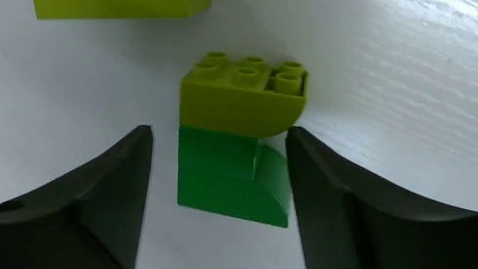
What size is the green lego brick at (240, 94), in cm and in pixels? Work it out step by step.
True size ≈ 4.4 cm
Opposite edges: (181, 87), (305, 103)
Size in pixels = √((305 − 181)² + (103 − 87)²) = 125 px
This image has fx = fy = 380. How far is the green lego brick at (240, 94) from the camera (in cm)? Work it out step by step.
Distance from the camera = focal length × true size / size in pixels = 380 × 4.4 / 125 = 13.4 cm
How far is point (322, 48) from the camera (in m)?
0.157
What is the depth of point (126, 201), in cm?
10.6
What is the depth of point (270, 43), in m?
0.161
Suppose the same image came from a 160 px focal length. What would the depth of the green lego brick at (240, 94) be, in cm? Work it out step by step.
Distance from the camera = focal length × true size / size in pixels = 160 × 4.4 / 125 = 5.6 cm
